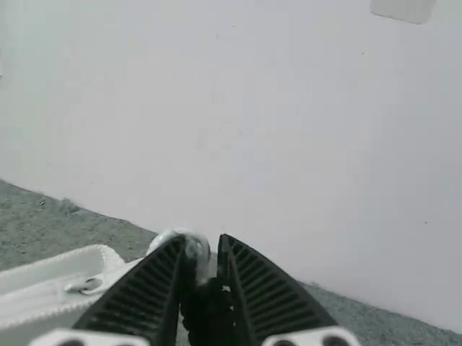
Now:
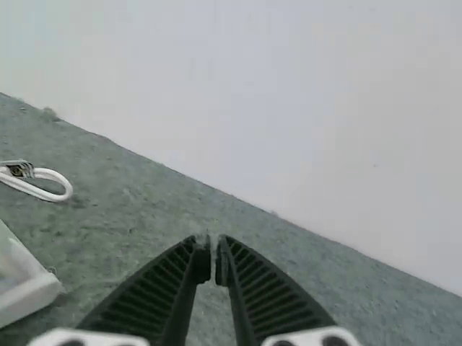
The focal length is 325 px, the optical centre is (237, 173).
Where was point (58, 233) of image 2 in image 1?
out of view
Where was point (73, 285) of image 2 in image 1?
out of view
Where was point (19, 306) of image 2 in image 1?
out of view
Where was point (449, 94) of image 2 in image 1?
out of view
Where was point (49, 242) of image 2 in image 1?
out of view
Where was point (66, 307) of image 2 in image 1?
out of view
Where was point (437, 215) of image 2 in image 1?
out of view
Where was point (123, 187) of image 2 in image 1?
hidden
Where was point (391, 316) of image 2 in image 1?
out of view
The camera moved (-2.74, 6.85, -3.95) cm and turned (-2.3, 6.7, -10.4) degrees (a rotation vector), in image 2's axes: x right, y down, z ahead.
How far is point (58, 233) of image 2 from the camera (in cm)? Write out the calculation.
Match in image 1: out of view, so can't triangulate
Estimated depth ≈ 30.9 cm
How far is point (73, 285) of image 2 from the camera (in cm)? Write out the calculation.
Match in image 1: out of view, so can't triangulate
Estimated depth ≈ 26.7 cm
